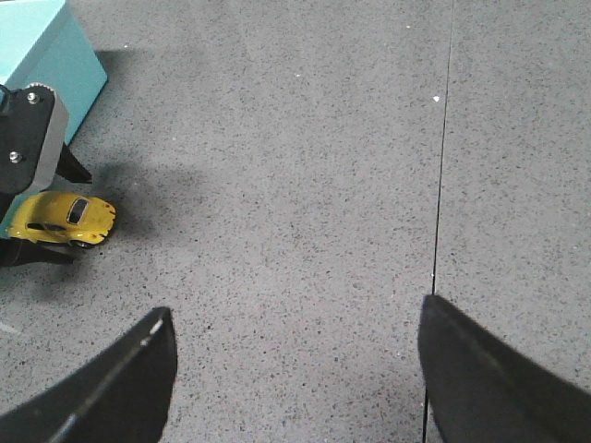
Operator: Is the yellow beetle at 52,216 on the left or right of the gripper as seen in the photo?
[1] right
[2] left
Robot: 2
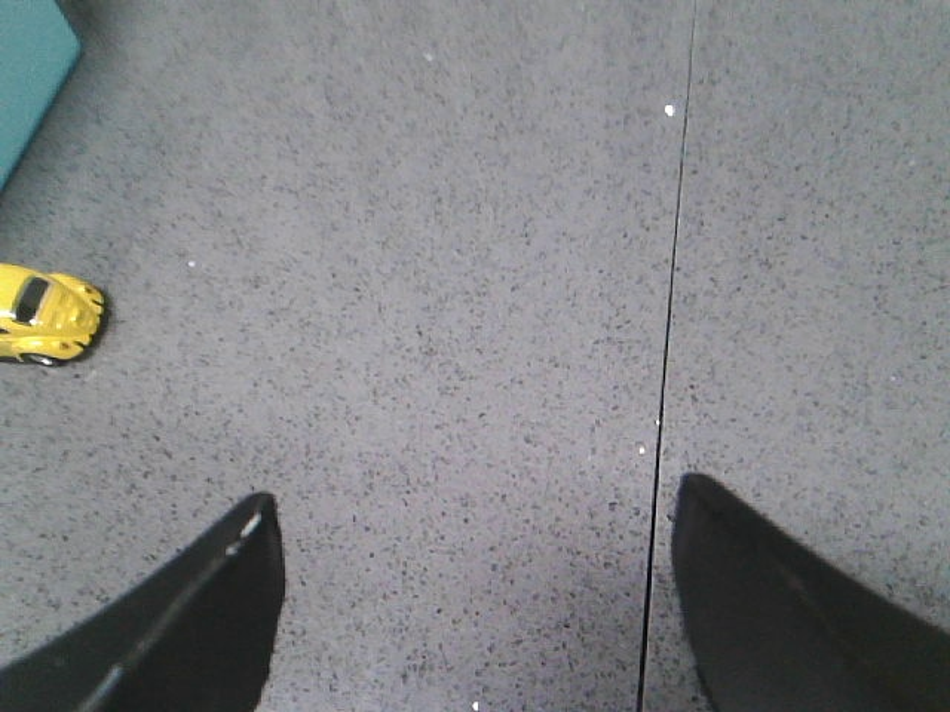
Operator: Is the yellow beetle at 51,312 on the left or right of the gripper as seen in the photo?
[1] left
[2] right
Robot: 1
